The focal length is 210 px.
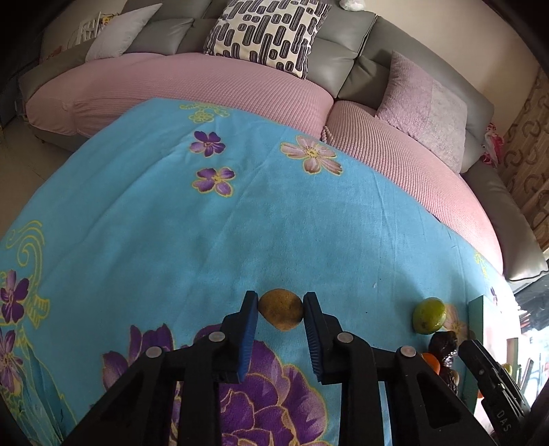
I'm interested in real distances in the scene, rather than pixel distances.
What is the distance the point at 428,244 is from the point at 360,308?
0.587 feet

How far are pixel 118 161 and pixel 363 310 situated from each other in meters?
0.282

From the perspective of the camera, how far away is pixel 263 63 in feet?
1.653

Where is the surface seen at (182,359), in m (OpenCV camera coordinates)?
(-0.036, 0.044, 0.064)

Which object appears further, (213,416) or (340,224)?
(340,224)

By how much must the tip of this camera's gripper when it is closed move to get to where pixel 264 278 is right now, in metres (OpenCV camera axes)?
(-0.010, -0.007, 0.026)

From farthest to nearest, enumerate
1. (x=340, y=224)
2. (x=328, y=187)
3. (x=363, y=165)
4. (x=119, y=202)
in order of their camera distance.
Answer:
(x=363, y=165) > (x=328, y=187) > (x=340, y=224) > (x=119, y=202)

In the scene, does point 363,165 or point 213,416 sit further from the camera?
point 363,165

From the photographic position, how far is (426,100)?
0.463 meters

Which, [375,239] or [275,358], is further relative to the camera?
[375,239]

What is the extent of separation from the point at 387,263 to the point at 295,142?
196mm

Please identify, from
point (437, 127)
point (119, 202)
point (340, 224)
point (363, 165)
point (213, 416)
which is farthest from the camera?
point (437, 127)

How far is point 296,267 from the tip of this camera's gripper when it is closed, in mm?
45

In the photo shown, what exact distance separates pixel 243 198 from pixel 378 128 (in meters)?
0.491

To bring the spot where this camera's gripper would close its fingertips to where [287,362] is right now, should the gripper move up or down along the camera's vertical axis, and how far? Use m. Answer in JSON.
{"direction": "down", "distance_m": 0.048}

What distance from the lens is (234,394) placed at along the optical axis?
10.5 cm

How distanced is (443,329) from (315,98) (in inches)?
23.60

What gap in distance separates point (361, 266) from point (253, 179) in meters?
0.137

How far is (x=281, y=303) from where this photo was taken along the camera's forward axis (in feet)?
0.353

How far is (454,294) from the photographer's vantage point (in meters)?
0.222

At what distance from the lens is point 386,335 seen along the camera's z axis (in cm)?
16.0

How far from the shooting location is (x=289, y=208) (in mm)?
200

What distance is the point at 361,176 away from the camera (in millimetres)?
274

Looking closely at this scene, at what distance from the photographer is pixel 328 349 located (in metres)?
0.070

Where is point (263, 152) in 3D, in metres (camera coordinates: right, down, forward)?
(-0.018, -0.106, 0.233)

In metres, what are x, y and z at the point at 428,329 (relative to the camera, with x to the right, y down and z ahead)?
(0.150, 0.087, 0.157)

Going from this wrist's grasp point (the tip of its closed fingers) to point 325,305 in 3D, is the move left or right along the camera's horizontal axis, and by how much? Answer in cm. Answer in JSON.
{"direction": "right", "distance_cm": 3.8}
